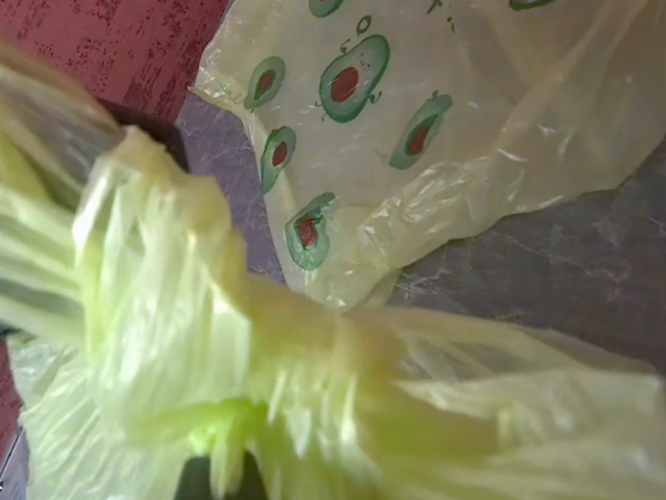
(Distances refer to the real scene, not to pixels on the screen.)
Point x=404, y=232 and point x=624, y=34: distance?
Roughly 129 millimeters in a straight line.
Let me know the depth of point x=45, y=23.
About 549 millimeters.
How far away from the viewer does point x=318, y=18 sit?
The depth is 490 millimeters.
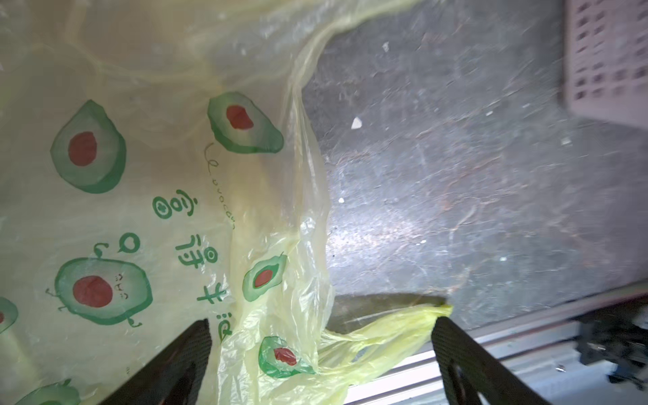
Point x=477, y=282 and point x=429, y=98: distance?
Roughly 194 millimeters in a straight line.
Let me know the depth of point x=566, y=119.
About 222 millimeters.
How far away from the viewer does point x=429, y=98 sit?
The depth is 197 millimeters.
